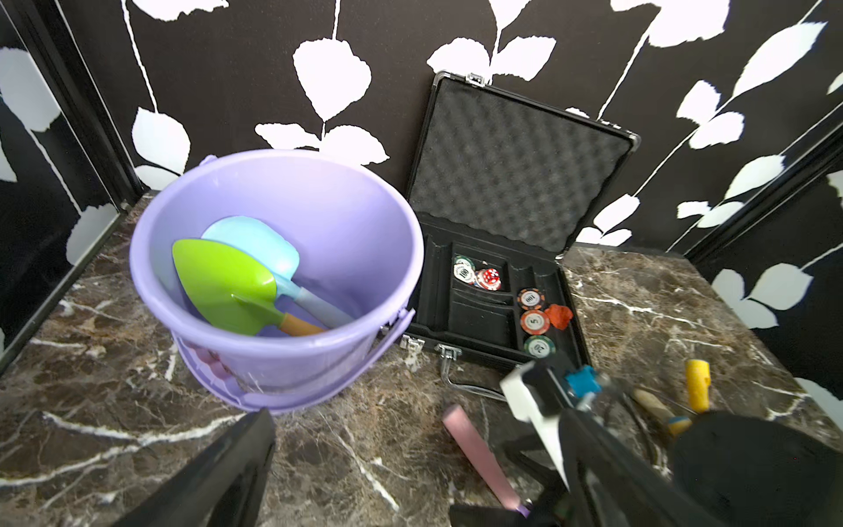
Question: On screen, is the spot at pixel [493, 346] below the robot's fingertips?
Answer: no

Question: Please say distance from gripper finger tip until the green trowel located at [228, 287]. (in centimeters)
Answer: 24.3cm

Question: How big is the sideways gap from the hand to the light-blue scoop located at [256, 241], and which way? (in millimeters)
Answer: 156mm to the left

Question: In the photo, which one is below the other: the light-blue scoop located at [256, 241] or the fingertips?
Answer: the fingertips

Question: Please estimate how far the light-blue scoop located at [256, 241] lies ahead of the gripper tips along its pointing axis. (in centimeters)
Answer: 20.4cm

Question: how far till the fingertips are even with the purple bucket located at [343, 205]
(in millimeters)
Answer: 255mm

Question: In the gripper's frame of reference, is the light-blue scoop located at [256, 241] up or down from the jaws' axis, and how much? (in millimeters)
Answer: 32mm down

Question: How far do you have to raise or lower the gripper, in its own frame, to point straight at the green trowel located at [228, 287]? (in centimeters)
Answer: 5.8cm down

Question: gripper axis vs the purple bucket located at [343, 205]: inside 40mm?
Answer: no

